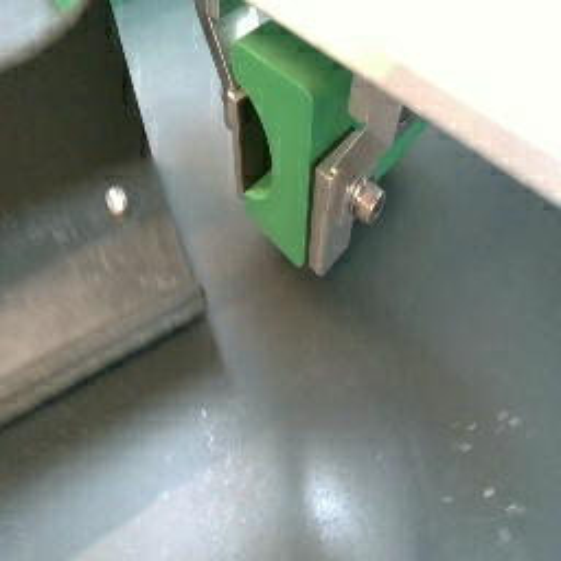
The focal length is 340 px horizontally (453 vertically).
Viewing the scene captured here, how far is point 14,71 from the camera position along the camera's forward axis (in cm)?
13.6

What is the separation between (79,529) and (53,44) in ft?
0.455

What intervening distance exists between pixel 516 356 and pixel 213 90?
7.84 inches

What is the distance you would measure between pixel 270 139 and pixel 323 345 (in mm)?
67

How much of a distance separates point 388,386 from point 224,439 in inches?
2.63

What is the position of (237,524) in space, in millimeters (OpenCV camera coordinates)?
(-12, 63, 116)

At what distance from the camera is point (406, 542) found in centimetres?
11.4

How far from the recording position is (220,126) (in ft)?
0.675

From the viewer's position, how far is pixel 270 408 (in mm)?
134

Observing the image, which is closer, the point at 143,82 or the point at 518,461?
the point at 518,461

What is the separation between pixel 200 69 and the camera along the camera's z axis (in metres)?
0.232

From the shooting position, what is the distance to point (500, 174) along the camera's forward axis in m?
0.190

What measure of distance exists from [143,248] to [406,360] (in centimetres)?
12.2

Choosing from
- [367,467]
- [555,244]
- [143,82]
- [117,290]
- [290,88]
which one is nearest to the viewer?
[290,88]

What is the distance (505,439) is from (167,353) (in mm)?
135

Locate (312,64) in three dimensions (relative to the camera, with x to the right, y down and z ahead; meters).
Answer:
(0.011, -0.049, 0.102)

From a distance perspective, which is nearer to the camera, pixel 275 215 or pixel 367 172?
pixel 367 172

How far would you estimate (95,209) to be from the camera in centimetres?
16.7

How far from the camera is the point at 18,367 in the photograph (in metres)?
0.132

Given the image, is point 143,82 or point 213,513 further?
point 143,82

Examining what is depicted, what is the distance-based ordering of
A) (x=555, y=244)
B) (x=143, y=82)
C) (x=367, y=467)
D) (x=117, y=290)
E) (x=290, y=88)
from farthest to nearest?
(x=143, y=82), (x=555, y=244), (x=117, y=290), (x=367, y=467), (x=290, y=88)

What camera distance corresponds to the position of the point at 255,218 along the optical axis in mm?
150

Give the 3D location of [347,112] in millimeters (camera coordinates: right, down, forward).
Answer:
(24, -41, 111)
